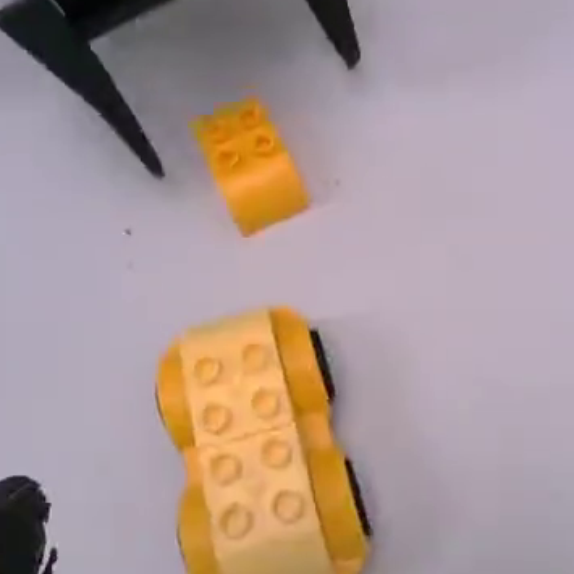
| lateral gap to the yellow rounded block at (257, 180) | left by 4 centimeters |
